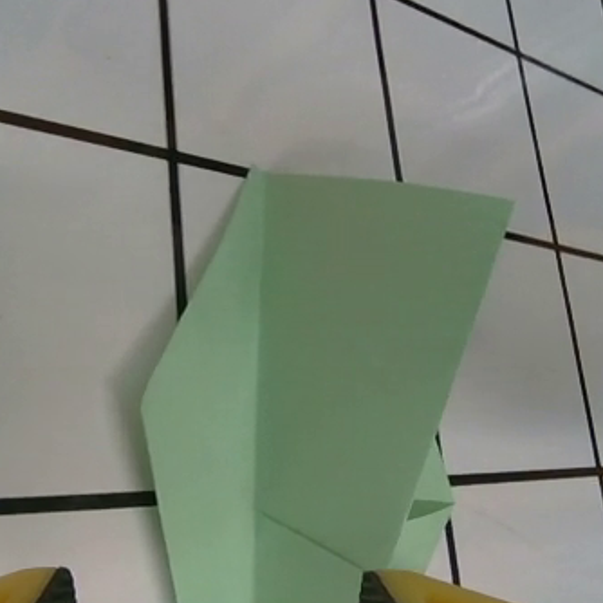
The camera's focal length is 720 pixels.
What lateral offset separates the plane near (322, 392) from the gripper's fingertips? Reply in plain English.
Laterally, the plane near (322, 392) lies away from the gripper tips by 3.1 centimetres to the right.
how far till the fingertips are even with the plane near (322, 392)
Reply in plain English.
The fingertips would come level with the plane near (322, 392) after a forward move of 10.9 centimetres.
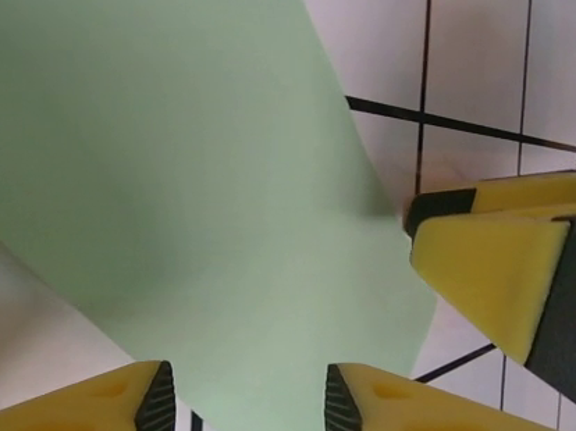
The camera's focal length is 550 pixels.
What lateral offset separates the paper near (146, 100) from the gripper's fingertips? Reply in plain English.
Laterally, the paper near (146, 100) lies away from the gripper tips by 2.2 centimetres to the left.
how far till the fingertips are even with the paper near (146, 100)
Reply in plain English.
The fingertips would come level with the paper near (146, 100) after a forward move of 4.4 centimetres.
